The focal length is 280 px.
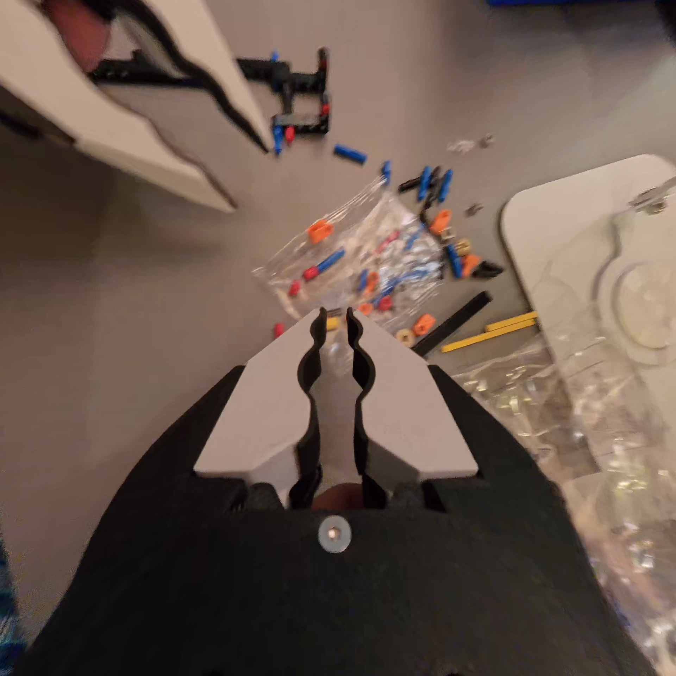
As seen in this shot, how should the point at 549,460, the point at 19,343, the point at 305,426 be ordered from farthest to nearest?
the point at 549,460
the point at 19,343
the point at 305,426

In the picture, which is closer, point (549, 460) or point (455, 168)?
point (549, 460)

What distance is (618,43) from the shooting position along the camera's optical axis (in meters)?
0.244

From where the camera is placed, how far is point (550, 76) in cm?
23.2

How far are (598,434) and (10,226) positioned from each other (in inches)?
15.38

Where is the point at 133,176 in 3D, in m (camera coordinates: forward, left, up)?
(0.183, 0.132, 0.104)

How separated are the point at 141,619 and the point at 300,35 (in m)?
0.312

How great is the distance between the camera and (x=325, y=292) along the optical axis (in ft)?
0.619

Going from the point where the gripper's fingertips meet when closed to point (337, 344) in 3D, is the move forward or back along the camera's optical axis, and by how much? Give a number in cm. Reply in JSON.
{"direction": "forward", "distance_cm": 3.4}

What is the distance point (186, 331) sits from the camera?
6.96 inches

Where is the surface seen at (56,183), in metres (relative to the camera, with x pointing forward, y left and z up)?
(0.176, 0.175, 0.096)

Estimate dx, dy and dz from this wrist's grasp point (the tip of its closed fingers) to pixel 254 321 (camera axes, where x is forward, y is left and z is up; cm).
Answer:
(3.0, 5.4, -0.4)

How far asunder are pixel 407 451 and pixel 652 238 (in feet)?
0.954

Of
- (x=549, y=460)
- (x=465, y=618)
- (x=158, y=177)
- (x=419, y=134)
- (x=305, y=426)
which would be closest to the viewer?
(x=465, y=618)

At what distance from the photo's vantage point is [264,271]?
0.613 feet

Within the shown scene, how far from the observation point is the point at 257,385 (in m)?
0.086

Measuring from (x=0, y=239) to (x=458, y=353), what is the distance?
295 millimetres

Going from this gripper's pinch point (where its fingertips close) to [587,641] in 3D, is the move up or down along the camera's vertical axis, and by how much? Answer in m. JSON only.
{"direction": "down", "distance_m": 0.056}

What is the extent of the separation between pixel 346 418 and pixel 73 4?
0.237 meters

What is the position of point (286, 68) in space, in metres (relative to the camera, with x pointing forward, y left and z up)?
(0.196, 0.036, 0.186)

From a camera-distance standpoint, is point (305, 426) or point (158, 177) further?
point (158, 177)

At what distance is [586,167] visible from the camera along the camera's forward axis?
22.7cm

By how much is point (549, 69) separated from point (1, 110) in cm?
34.9

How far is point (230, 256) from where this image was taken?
18.5 cm

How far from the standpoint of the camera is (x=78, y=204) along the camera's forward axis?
17.7cm

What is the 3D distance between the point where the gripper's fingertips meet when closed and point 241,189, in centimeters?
11.4
